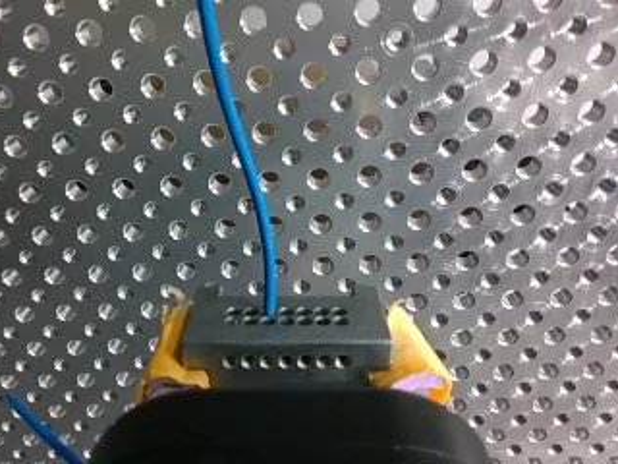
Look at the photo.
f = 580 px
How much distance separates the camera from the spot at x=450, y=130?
22.4 centimetres
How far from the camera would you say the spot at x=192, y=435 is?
7.3 centimetres
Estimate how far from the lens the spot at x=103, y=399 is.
28.9 centimetres
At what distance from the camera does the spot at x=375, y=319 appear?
11.8 centimetres
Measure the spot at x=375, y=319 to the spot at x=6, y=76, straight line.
17.9 centimetres
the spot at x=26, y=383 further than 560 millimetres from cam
nope
